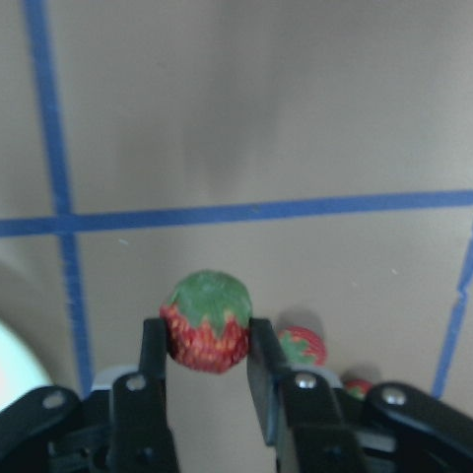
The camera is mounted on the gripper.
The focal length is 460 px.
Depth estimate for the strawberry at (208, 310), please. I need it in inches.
5.7
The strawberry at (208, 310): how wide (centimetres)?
3.0
